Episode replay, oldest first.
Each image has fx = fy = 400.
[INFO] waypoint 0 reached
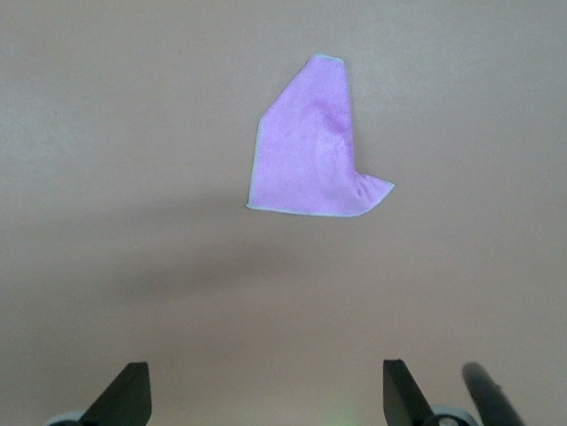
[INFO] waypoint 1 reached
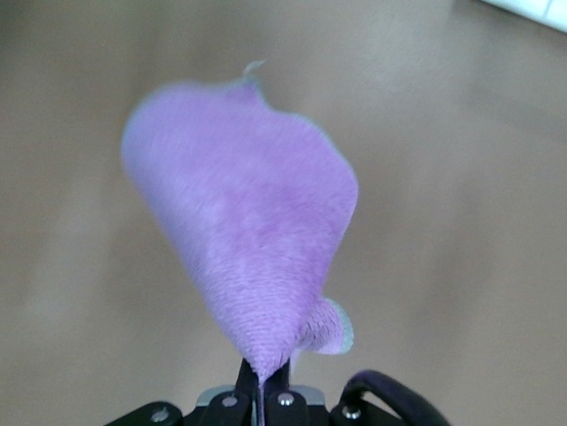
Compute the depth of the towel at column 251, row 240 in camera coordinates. 16.2 centimeters
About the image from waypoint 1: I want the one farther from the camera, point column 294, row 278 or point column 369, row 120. point column 369, row 120
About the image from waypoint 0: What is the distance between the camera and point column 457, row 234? 62.1 centimeters
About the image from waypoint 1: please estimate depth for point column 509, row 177 52.8 centimeters
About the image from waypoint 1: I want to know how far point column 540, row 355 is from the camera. 52.0 centimeters
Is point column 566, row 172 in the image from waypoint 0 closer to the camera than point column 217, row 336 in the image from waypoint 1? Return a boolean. false
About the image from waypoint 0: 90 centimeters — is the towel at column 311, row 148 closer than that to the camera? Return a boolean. true
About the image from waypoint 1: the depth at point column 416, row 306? 51.5 centimeters
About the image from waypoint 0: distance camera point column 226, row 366 67.6 centimeters
